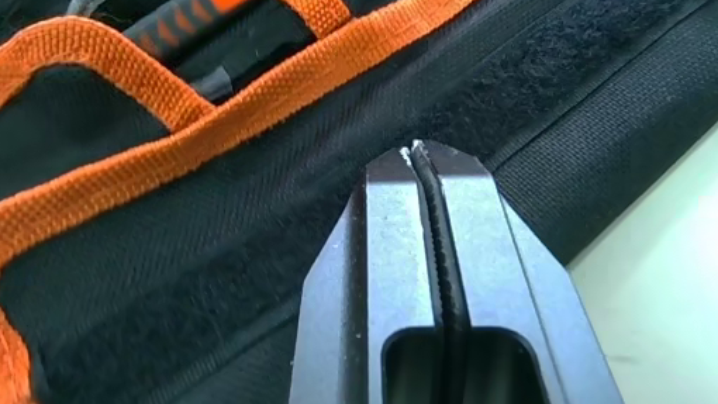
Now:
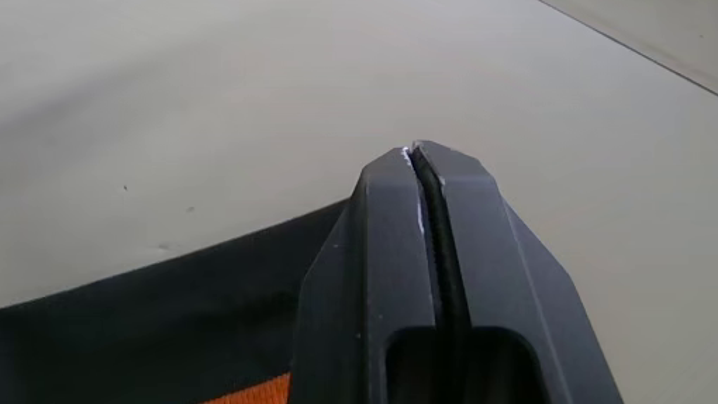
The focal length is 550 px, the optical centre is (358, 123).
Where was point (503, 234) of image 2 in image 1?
on the gripper
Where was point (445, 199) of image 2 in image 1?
on the gripper
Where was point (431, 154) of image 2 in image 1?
on the gripper
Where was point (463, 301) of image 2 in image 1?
on the gripper
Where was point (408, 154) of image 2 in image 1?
on the gripper
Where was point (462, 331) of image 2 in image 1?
on the gripper
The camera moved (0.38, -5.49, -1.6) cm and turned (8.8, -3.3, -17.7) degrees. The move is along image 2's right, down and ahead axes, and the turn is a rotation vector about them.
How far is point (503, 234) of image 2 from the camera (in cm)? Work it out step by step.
Match in image 1: it moves with the camera, so can't triangulate
Depth by eye ≈ 6.7 cm
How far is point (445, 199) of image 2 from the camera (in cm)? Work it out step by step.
Match in image 1: it moves with the camera, so can't triangulate
Depth by eye ≈ 7.2 cm
